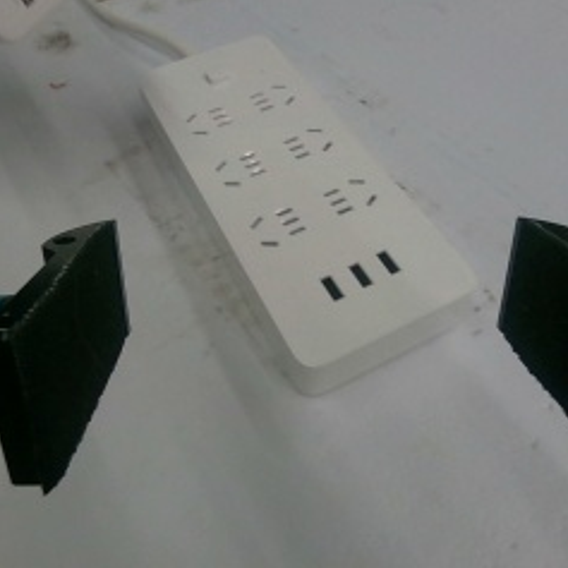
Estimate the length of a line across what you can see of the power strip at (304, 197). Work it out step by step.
Actual size ~ 8.5 cm
Endpoints: (224, 239), (376, 161)
Apparent size = sqrt((376 - 224)**2 + (239 - 161)**2) = 171 px
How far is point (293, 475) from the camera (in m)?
0.205
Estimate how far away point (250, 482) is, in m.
0.204
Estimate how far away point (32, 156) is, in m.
0.316
